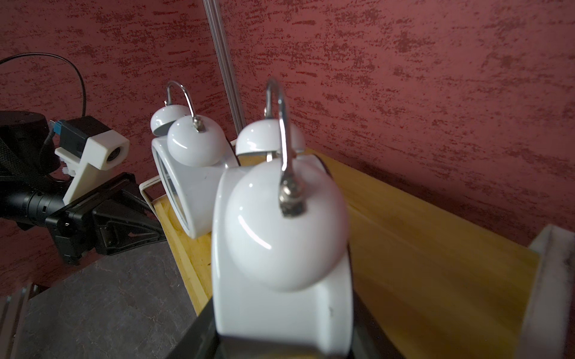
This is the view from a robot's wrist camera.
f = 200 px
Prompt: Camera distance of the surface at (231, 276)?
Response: 6.3 centimeters

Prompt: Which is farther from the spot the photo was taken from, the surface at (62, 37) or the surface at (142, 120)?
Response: The surface at (142, 120)

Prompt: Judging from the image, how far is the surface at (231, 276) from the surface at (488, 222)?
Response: 41.1 centimeters

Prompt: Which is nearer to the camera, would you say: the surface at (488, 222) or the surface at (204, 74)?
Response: The surface at (488, 222)

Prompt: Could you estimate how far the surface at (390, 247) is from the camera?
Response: 15.6 centimeters

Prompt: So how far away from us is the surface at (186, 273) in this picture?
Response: 16.2 centimeters

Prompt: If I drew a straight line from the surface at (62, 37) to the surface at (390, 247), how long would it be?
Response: 72.3 centimeters

